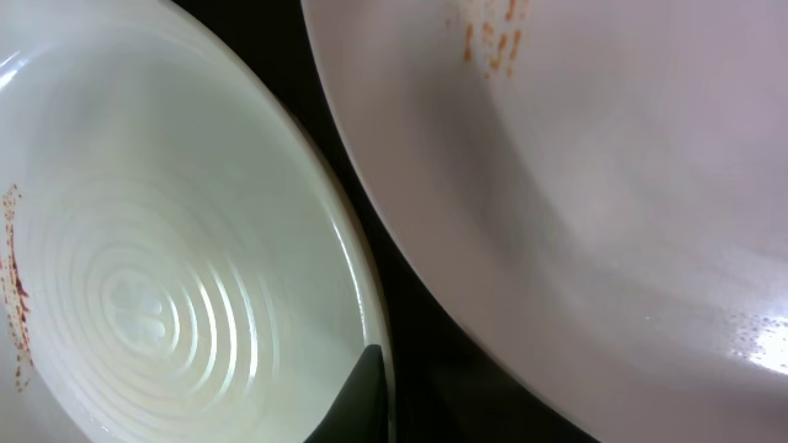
Is the gripper pointing at the speckled plate at (591, 185) tightly enough, meaning within 30 millimetres? Answer yes or no.
Answer: No.
Can you tell how far the speckled plate at (591, 185) is from the camera?
Answer: 78 millimetres.
